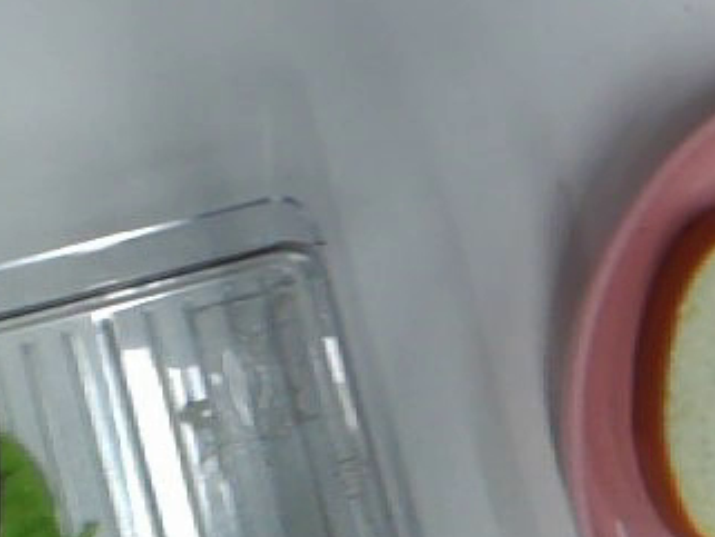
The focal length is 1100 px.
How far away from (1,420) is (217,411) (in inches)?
2.27

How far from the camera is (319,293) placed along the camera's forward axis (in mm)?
310

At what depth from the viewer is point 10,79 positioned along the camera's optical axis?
0.300 meters

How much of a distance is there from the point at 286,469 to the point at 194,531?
1.16 inches

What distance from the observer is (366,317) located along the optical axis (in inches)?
12.30

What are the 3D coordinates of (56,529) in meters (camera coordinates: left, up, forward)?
(0.080, -0.069, 0.306)

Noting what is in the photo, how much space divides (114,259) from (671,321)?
0.152 meters

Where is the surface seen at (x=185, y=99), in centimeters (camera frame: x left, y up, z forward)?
(4.8, 4.7, 30.4)

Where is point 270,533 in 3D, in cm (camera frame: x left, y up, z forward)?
(2.4, -7.2, 31.3)

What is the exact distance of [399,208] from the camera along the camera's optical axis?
31.1 centimetres

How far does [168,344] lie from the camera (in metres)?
0.308

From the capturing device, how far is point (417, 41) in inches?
12.14

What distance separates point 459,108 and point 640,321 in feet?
0.255

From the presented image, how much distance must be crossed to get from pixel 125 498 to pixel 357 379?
7.0 centimetres

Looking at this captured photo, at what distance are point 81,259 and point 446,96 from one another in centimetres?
11.2

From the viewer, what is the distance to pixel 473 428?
317 mm

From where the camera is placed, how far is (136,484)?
0.309 m

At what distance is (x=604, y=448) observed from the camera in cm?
30.5
